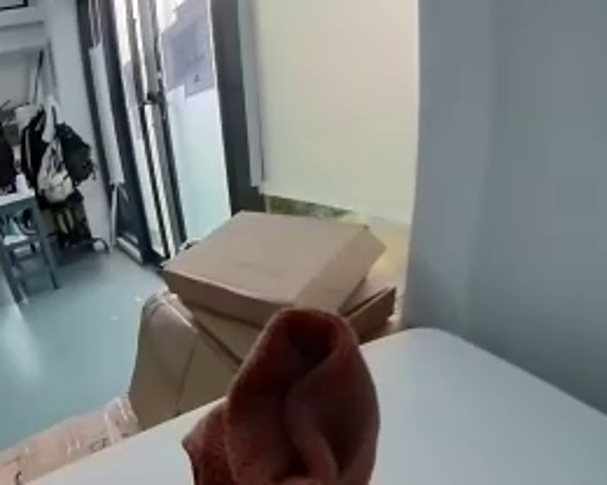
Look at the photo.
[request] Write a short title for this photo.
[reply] Reddish-brown fabric by a white table
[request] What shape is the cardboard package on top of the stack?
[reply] It is a flat rectangular box.
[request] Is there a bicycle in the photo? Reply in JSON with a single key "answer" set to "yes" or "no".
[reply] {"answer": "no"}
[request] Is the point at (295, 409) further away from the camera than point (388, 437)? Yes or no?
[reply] No.
